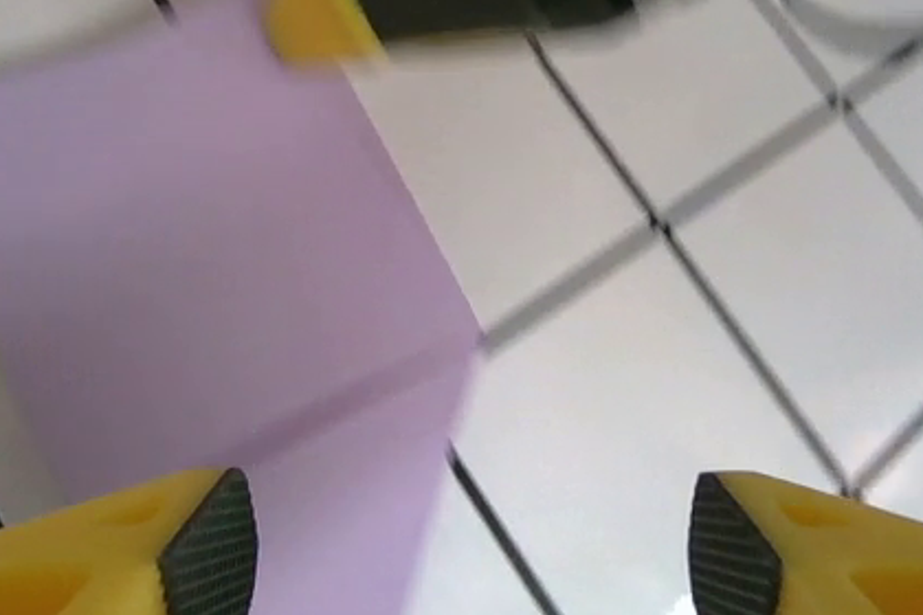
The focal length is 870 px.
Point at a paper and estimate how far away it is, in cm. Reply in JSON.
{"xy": [187, 242], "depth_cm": 23.2}
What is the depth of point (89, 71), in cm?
24.2
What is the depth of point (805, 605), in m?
0.065
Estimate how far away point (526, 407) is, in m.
0.244
